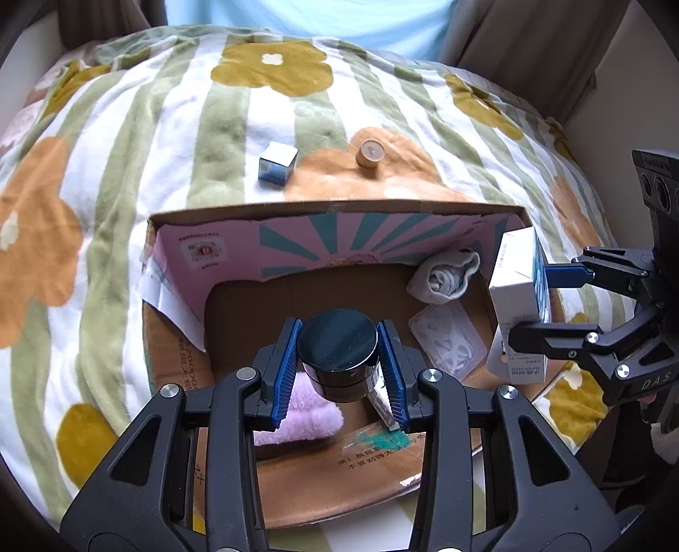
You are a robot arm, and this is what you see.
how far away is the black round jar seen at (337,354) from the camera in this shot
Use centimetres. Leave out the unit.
10.2
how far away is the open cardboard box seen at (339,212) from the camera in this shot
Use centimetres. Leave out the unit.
16.5
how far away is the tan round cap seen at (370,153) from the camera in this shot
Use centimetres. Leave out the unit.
33.9
